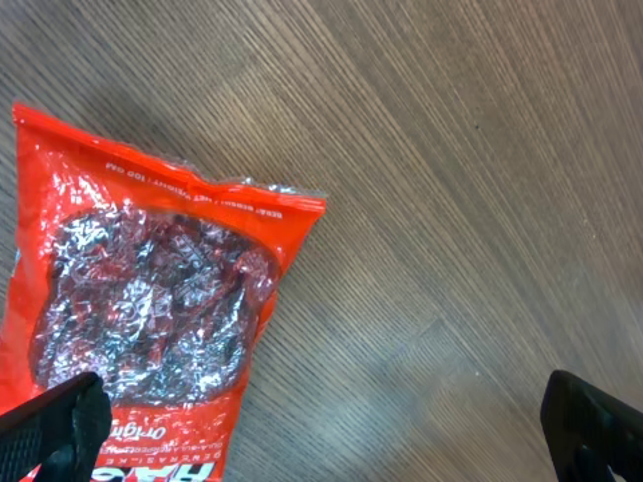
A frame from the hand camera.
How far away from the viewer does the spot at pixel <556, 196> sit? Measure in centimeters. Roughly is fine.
approximately 25 centimeters
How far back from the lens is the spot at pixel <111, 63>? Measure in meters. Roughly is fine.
approximately 0.16 meters
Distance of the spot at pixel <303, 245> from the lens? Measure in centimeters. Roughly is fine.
approximately 20 centimeters
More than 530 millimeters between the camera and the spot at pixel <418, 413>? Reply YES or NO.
NO
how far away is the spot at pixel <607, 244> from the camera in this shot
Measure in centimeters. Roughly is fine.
approximately 28 centimeters
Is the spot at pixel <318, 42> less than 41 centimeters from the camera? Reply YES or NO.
YES
